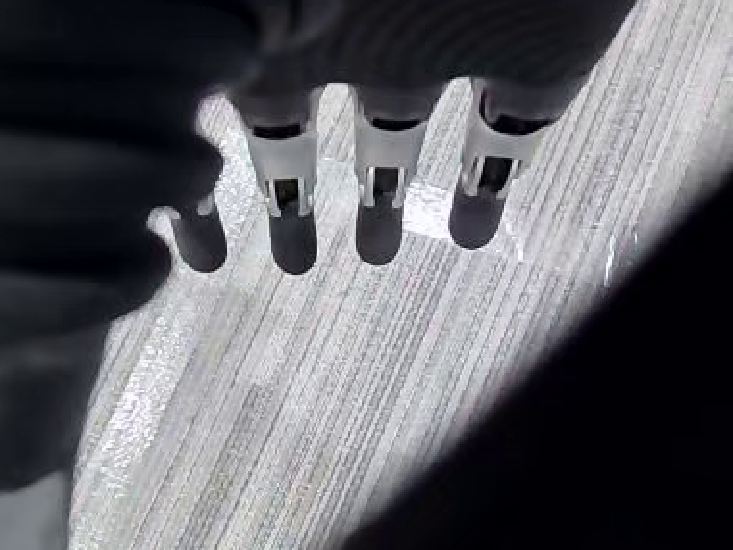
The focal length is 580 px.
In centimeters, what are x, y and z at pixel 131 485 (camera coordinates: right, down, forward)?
(-23.3, 20.8, 53.4)

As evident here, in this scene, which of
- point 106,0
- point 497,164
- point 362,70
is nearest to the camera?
point 106,0

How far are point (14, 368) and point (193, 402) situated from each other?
539mm

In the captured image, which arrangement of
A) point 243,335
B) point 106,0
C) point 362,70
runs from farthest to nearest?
point 243,335 → point 362,70 → point 106,0

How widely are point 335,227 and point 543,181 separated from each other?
212 millimetres

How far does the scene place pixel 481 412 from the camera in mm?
560

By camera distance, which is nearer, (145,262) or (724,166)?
(145,262)

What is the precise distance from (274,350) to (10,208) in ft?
1.768

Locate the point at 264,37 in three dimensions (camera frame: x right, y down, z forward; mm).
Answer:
(-11, -26, 68)

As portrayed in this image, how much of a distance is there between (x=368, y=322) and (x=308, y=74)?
0.508m

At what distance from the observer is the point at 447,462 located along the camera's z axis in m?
0.544

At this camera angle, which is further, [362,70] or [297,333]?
[297,333]

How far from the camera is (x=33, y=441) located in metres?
0.058

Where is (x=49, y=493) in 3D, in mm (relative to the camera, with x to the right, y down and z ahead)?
(-37, 25, 61)

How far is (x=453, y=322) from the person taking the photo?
59.0 cm

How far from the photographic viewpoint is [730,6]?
68.8 cm

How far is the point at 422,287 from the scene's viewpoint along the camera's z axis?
0.603 metres

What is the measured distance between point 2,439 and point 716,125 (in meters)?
0.719

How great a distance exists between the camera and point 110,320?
6.3cm

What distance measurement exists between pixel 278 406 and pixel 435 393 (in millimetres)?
155

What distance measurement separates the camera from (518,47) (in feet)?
0.284

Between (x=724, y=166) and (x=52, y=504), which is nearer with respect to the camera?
(x=52, y=504)

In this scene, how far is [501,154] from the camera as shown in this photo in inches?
5.65
